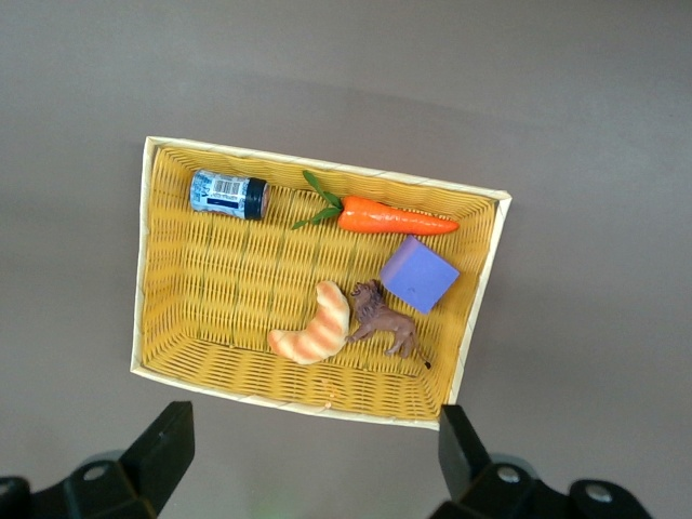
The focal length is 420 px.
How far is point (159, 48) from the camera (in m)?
0.474
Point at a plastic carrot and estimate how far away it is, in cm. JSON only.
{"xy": [361, 215], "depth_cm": 47.8}
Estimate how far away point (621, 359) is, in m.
0.552
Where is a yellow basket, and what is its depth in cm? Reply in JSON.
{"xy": [224, 280], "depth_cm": 53.2}
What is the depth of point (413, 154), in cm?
49.7
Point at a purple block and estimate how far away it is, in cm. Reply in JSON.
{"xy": [414, 275], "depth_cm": 46.5}
